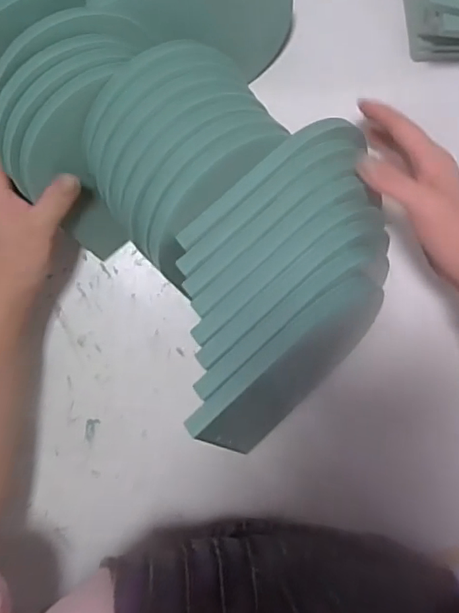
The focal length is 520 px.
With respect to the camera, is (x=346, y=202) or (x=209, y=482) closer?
(x=346, y=202)

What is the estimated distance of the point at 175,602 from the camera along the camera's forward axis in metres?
0.310

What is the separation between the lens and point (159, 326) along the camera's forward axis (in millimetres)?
502

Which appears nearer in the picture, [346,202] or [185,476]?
[346,202]

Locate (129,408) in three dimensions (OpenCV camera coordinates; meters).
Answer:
(-0.092, 0.083, 0.507)

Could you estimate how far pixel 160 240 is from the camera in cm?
36.6

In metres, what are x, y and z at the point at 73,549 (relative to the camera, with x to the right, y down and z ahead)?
(-0.136, 0.194, 0.507)

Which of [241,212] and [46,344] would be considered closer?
[241,212]

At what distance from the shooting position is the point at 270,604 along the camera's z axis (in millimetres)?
305

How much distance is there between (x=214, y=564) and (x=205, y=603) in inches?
1.17

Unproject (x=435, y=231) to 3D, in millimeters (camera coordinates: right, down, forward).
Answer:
(139, -56, 363)

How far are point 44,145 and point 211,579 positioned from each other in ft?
0.916

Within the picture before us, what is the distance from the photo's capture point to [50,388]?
0.498 metres

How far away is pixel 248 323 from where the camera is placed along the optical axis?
0.380 m

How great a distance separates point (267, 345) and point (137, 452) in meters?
0.193

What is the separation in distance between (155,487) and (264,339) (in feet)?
0.668

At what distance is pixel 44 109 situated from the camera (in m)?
0.332

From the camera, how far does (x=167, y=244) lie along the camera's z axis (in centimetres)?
36.4

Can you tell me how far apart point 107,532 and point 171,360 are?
0.148 meters

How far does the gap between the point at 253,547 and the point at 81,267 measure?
0.879 feet

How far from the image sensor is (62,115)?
0.336 metres
